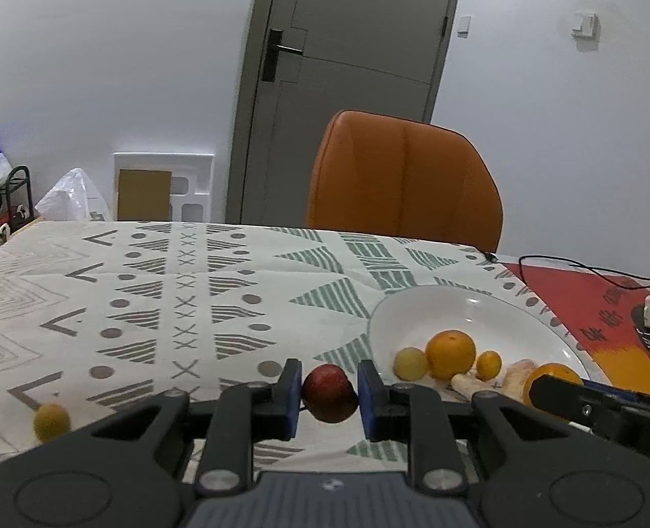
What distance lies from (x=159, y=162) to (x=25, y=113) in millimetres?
743

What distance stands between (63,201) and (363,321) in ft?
4.780

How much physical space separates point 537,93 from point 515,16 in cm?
36.2

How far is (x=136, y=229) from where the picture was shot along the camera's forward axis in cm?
43.6

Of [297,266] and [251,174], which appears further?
[251,174]

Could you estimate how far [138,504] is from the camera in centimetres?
4.7

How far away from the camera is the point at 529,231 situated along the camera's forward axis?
3.607 feet

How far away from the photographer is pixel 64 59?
1170mm

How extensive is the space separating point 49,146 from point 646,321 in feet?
6.852

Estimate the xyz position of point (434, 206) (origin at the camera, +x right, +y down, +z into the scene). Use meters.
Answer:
(0.247, -0.132, 0.831)

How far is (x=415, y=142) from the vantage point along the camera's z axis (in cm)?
80.3

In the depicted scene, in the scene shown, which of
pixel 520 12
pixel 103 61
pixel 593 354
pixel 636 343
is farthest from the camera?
pixel 103 61

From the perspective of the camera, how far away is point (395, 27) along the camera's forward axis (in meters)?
1.444

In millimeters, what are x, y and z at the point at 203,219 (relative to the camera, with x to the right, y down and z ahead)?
(-546, -202, 1640)

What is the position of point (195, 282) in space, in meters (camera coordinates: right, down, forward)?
(-0.127, 0.017, 0.357)

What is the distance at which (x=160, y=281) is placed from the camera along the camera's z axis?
1.152 ft

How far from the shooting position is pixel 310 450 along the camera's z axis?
0.219 meters

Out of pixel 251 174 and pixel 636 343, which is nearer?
pixel 636 343

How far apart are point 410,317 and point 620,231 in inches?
32.18

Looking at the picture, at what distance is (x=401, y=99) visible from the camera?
5.301 feet

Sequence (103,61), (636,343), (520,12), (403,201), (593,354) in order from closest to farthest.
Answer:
(593,354)
(636,343)
(403,201)
(520,12)
(103,61)

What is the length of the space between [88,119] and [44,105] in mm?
250

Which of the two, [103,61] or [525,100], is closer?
[525,100]
